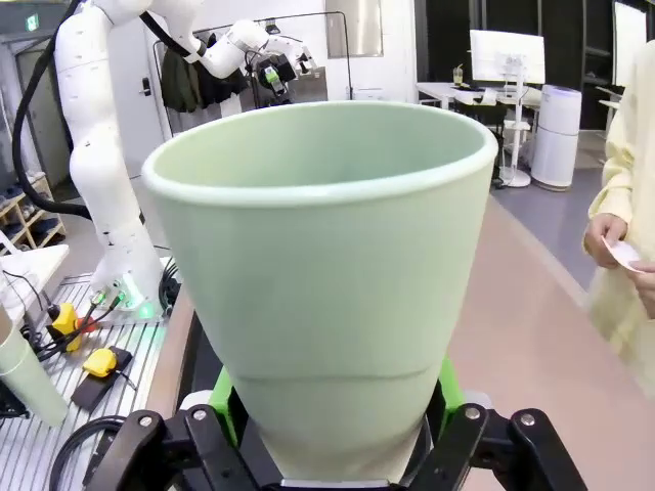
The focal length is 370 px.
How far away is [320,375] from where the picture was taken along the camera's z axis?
0.077 meters

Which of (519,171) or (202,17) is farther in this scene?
(202,17)

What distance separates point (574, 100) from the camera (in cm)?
225.0

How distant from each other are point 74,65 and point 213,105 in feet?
11.590

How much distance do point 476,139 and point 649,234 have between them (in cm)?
56.2

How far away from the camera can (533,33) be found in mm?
3672

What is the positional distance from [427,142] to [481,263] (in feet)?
1.681

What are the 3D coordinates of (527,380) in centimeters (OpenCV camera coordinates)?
(22.8, 14.1, 36.8)

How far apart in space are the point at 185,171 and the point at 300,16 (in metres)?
4.131

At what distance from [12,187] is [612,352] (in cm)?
380.0

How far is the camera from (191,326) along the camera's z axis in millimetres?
479

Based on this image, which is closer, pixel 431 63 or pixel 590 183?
pixel 590 183

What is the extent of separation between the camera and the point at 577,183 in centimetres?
283.4

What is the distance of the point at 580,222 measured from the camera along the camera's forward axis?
227.5 centimetres

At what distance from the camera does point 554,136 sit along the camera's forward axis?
2485 mm

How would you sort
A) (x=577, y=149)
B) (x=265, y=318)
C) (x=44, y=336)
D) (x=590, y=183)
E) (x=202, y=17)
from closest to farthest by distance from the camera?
(x=265, y=318) → (x=44, y=336) → (x=590, y=183) → (x=202, y=17) → (x=577, y=149)

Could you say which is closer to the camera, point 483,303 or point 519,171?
point 483,303

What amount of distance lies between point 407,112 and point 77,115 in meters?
0.687

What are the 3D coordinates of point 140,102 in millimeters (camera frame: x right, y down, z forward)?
(-2103, -1729, 3527)

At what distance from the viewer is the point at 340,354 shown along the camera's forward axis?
72 mm

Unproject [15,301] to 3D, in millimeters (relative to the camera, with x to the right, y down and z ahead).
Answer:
(-809, 113, 707)

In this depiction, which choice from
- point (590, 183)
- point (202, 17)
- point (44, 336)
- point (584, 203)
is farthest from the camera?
point (202, 17)

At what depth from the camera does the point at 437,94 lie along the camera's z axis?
110.55 inches
